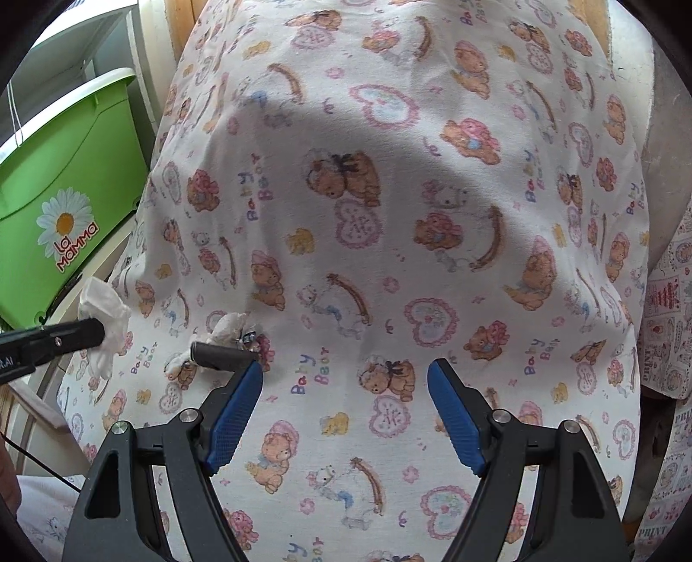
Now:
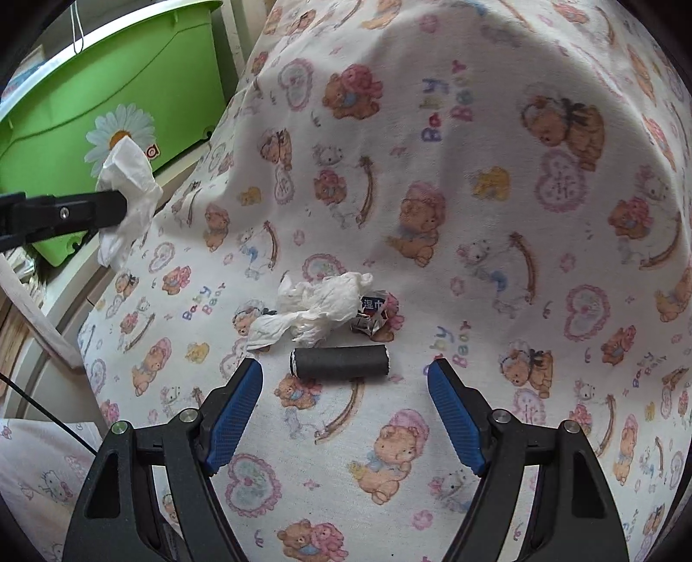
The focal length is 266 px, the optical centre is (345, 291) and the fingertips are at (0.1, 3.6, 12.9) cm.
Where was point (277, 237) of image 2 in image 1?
[187, 302]
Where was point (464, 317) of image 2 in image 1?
[320, 344]
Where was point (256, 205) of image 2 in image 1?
[169, 277]
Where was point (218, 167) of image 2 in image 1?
[142, 244]
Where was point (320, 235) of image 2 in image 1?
[212, 296]
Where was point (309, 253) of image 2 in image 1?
[208, 311]
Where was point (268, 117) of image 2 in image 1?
[163, 208]
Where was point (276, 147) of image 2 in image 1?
[173, 231]
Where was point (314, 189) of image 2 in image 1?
[201, 263]
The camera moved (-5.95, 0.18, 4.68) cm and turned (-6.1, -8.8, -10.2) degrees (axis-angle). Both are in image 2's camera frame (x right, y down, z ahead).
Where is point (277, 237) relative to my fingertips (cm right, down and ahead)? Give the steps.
In image 1: (187, 302)
Lens distortion: too large to triangulate
Estimated depth ≈ 18.5 cm
Right of the camera ≈ -4.9 cm
Down from the camera ≈ -3.9 cm
Offset = (right, down, depth) - fingertips = (-4.9, -3.9, 18.5) - (0.1, 3.6, 12.9) = (-5.0, -7.5, 5.6) cm
Would the fingertips close on that exact spot? no
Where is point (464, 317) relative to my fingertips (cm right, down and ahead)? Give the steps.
In image 1: (320, 344)
Lens distortion: too large to triangulate
Estimated depth ≈ 13.7 cm
Right of the camera ≈ 6.6 cm
Down from the camera ≈ 1.4 cm
Offset = (right, down, depth) - fingertips = (6.6, 1.4, 13.7) - (0.1, 3.6, 12.9) = (6.5, -2.2, 0.8) cm
Would the fingertips close on that exact spot? no
